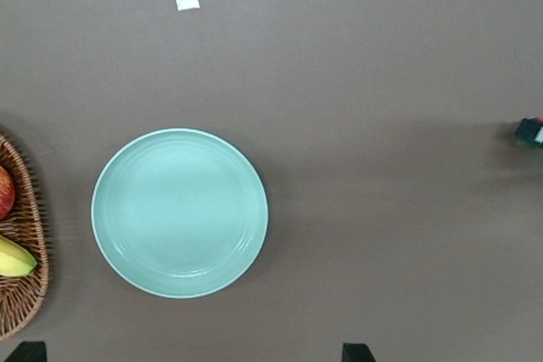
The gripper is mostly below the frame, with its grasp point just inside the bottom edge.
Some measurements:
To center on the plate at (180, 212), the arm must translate left.
